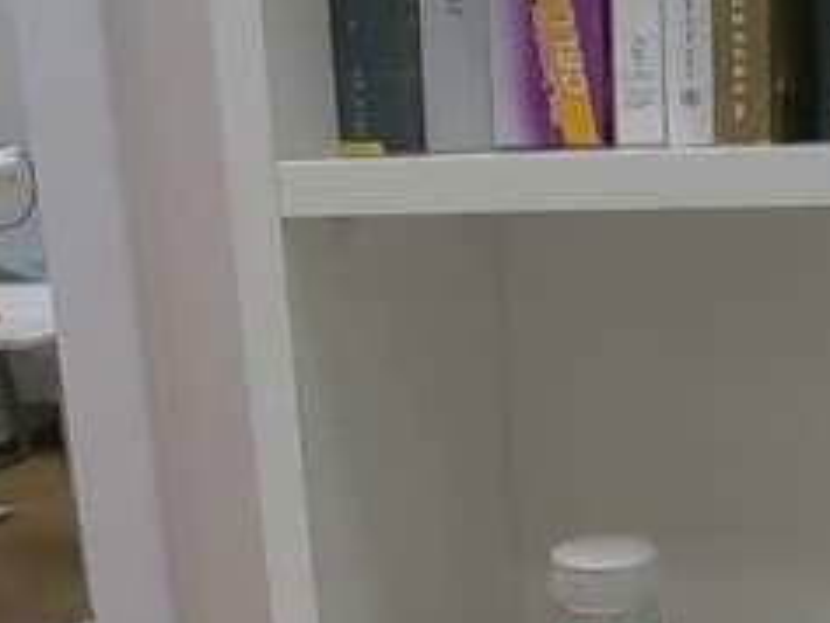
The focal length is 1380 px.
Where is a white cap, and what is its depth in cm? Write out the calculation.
Pixel: (597, 575)
Edge pixels: (551, 577), (656, 577)
Size in the image = 656 − 551 = 105 px
Actual size ≈ 3.8 cm
Distance from the camera = focal length × actual size ÷ size in the image = 1380 × 3.8 ÷ 105 = 49.9 cm
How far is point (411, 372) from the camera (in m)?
0.570
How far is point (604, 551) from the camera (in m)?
0.502
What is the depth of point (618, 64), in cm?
48.1
